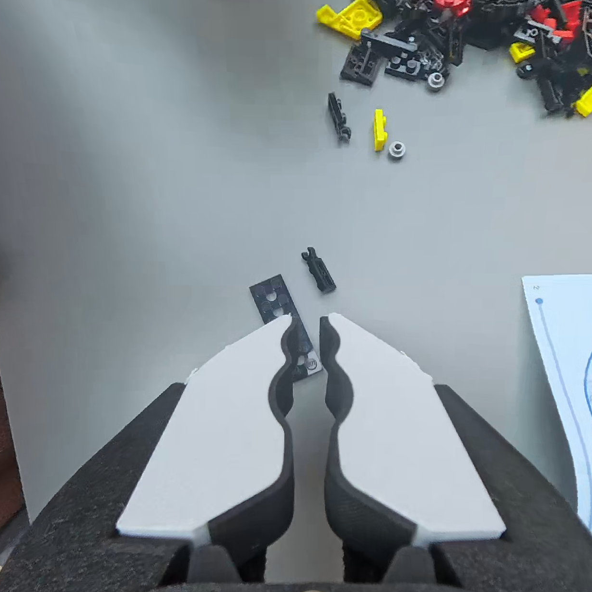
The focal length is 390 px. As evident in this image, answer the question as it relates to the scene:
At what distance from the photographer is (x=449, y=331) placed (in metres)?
0.170

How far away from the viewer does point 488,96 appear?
0.663 ft

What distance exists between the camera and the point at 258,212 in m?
0.193

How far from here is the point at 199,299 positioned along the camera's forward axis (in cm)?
18.3

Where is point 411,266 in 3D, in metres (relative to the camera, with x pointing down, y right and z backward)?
(-0.012, 0.054, -0.180)

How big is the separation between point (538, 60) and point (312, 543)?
0.241m

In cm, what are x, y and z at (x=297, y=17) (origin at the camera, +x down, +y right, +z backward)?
(-14.0, 0.2, -22.2)

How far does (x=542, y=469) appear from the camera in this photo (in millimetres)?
150

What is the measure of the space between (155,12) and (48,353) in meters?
0.184

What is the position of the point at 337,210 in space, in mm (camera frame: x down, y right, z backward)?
(-39, 21, -191)

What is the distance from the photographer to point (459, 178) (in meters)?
0.191

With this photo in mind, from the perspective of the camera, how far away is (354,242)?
0.608 feet

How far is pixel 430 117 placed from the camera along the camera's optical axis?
0.201 meters

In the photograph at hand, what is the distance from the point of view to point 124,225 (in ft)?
0.645
